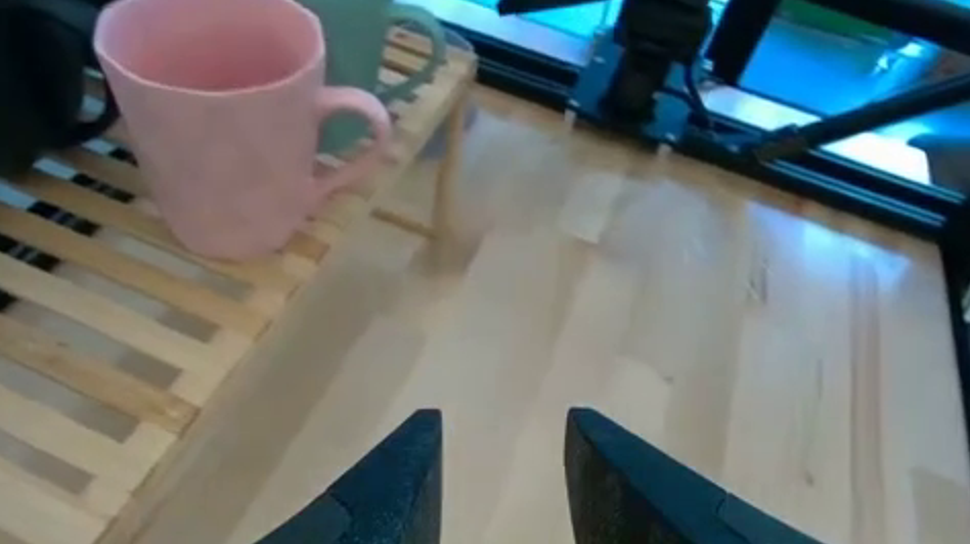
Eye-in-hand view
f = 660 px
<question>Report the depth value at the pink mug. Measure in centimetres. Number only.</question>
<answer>24.8</answer>
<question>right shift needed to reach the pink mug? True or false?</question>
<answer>False.</answer>
